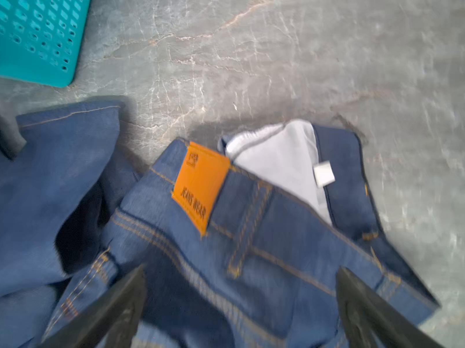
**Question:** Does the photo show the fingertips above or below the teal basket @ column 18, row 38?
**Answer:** The fingertips appear below the teal basket @ column 18, row 38 in the photo.

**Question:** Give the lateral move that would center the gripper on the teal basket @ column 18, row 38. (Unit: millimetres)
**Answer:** 207 millimetres left to line up with the teal basket.

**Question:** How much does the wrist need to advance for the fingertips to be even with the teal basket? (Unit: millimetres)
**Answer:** 159 millimetres more.

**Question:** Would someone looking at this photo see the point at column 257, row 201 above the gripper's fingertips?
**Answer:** Yes.

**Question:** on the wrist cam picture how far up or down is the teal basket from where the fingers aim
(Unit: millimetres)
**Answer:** 108 millimetres up relative to the gripper axis.

